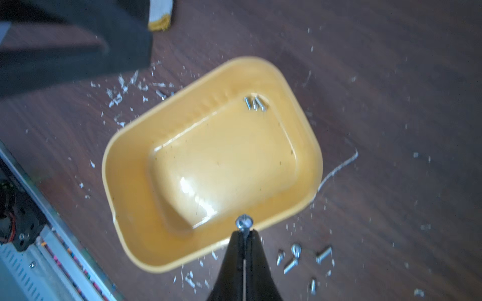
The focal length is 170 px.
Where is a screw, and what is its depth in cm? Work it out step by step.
Position in the image: (327, 251)
Opposite edges: (316, 261), (331, 247)
Size in the image = sqrt((331 - 316)^2 + (261 - 247)^2) = 21 px
Actual size: about 2.5 cm
Distance = focal length * actual size / size in the image = 170 * 2.5 / 21 = 20.2 cm
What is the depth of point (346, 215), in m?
0.213
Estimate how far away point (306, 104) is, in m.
0.230
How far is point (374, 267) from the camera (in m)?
0.204
